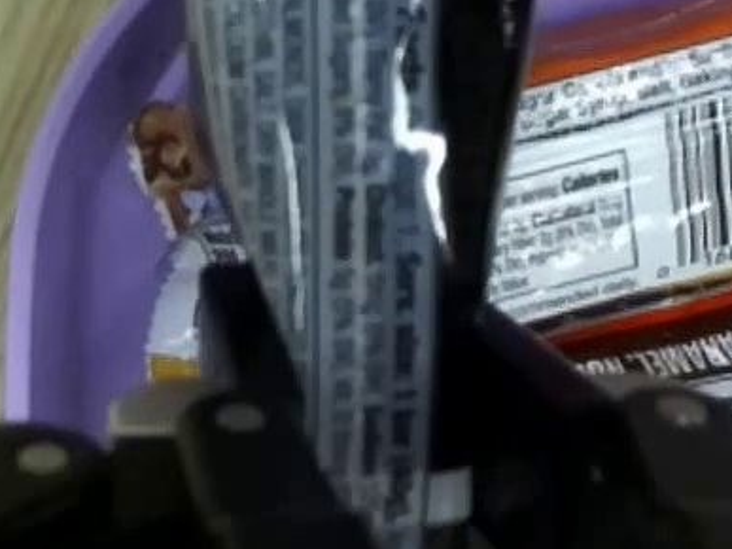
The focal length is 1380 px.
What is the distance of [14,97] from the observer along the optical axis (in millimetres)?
211

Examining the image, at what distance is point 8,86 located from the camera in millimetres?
210

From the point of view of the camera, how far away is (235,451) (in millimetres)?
119

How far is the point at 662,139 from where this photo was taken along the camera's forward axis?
0.690ft

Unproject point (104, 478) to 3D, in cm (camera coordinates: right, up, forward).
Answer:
(-2.3, -1.8, 11.9)

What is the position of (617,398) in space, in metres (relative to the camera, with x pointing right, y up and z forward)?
(0.022, -0.011, 0.136)

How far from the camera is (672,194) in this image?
0.214 m

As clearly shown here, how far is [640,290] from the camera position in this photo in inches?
8.62

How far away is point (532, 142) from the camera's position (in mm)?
205

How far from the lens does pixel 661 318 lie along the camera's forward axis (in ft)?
0.776

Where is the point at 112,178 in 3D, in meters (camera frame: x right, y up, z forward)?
(-0.040, 0.015, 0.215)

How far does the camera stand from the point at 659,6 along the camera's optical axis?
22.6 centimetres

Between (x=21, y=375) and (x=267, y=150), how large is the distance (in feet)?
0.220

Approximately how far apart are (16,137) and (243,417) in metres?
0.104
